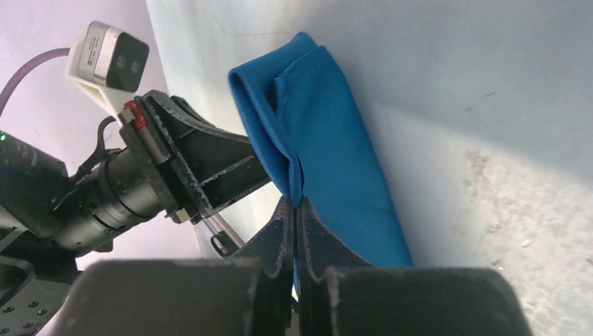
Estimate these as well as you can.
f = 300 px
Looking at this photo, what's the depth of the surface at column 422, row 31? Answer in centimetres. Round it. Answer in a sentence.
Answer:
The surface at column 422, row 31 appears at a camera distance of 14 cm.
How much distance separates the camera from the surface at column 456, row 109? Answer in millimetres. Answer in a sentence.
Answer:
In this image, the depth of the surface at column 456, row 109 is roughly 135 mm.
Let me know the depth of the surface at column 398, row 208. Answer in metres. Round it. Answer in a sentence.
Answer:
In camera coordinates, the surface at column 398, row 208 has a depth of 0.18 m.
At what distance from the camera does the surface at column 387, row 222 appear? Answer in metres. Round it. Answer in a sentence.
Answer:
Seen from the camera, the surface at column 387, row 222 lies at a depth of 0.18 m.
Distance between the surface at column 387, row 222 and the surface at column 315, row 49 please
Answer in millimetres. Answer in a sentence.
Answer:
The surface at column 315, row 49 lies at a distance from the surface at column 387, row 222 of about 110 mm.
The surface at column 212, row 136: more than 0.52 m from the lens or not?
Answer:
No
